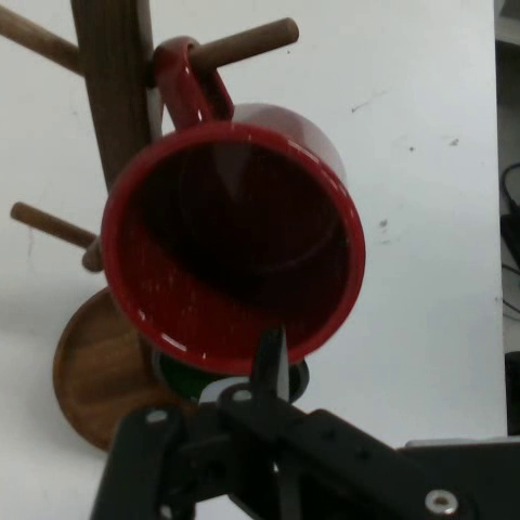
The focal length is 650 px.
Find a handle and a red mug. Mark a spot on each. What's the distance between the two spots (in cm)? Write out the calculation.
Handle: pixel (196, 98), depth ≈ 24.1 cm
Red mug: pixel (232, 235), depth ≈ 32.8 cm
Offset across the image ≈ 4.7 cm
Depth offset = 32.8 − 24.1 = 8.7 cm
Total distance = √(offset across the image² + depth offset²) = √(4.7² + 8.7²) = 9.9 cm
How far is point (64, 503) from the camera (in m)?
0.402
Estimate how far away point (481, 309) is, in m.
0.530
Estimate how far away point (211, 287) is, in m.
0.307
